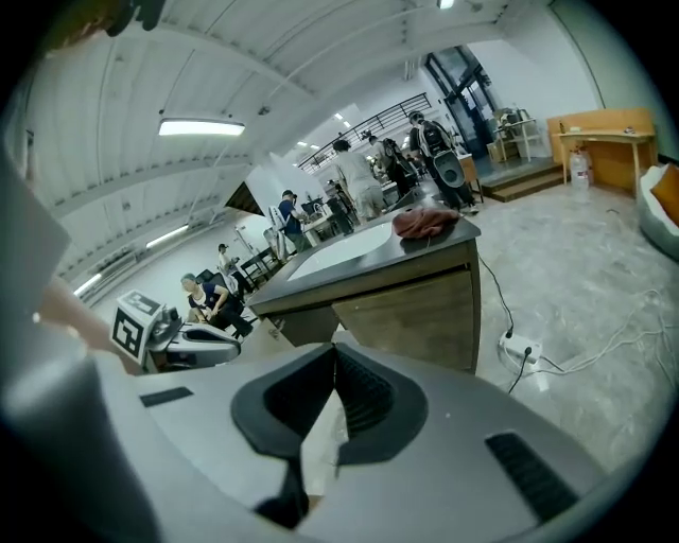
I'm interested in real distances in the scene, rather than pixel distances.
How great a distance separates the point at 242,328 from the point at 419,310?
2242mm

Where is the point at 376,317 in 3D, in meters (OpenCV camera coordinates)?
(0.106, 0.144, 0.440)

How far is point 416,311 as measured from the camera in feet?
1.270

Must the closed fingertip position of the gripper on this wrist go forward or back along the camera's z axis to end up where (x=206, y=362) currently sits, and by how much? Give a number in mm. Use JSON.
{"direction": "forward", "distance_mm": 57}

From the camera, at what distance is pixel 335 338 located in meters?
0.988

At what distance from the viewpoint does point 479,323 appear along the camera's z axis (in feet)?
1.135

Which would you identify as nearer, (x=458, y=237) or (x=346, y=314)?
(x=458, y=237)

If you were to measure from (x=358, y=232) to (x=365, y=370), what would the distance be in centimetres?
67.6

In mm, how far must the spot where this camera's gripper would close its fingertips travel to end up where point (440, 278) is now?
322

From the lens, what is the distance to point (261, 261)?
3772mm

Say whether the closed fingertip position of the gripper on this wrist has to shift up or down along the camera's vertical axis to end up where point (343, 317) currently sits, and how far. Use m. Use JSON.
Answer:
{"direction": "down", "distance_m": 0.102}

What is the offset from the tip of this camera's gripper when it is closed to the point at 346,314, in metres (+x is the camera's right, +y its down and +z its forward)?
(0.029, 0.088, 0.362)

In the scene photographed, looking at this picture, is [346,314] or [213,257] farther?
[213,257]

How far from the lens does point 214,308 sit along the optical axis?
5.737 feet

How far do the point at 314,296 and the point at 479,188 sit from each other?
2.866 metres

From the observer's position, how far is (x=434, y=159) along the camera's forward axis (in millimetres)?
1560

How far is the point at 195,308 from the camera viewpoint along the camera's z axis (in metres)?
1.702

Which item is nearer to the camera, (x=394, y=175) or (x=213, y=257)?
(x=394, y=175)

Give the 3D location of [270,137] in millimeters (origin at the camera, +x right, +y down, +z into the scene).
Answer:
(-1430, -2702, 2649)

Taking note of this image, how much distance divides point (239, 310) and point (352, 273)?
222.9cm

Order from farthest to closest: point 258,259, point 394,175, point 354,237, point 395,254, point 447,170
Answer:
point 258,259, point 394,175, point 447,170, point 354,237, point 395,254

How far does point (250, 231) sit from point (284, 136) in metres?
3.135

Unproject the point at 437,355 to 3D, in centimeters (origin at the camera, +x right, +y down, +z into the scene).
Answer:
(33.7, 30.3, 45.7)

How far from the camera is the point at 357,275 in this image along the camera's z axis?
383mm

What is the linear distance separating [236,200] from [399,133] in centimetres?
587.6

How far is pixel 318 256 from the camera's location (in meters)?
0.722

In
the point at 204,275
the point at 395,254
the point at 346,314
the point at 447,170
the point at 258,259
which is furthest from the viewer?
the point at 258,259
